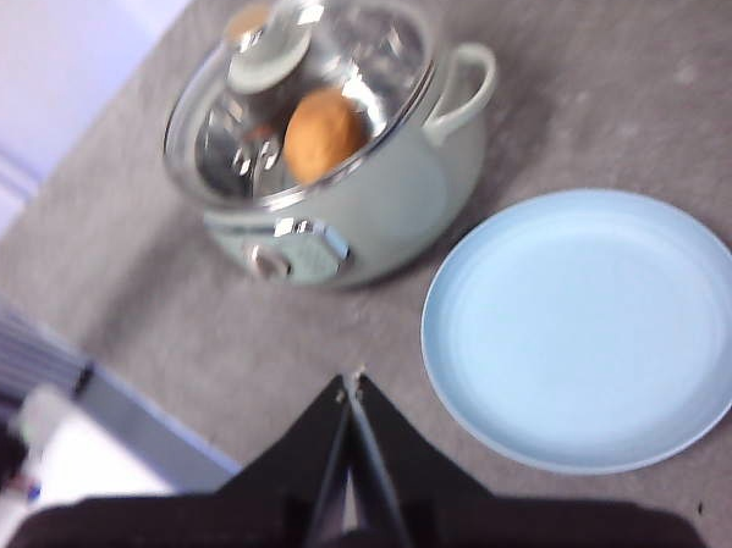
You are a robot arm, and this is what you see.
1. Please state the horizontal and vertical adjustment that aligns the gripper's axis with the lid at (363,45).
right by 1.2 cm and up by 9.1 cm
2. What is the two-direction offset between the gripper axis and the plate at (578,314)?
right by 15.6 cm and down by 8.4 cm
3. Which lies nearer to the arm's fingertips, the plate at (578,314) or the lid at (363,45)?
the plate
